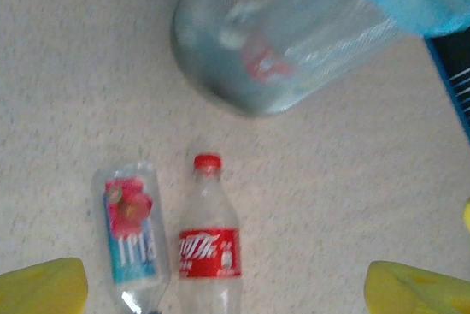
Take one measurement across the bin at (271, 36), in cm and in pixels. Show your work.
Real span ≈ 29.5 cm
Edges: (172, 32), (452, 32)
Span in pixels = 452 - 172 = 280 px
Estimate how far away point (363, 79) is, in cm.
57.6
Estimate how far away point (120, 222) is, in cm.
28.7
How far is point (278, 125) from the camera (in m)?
0.465
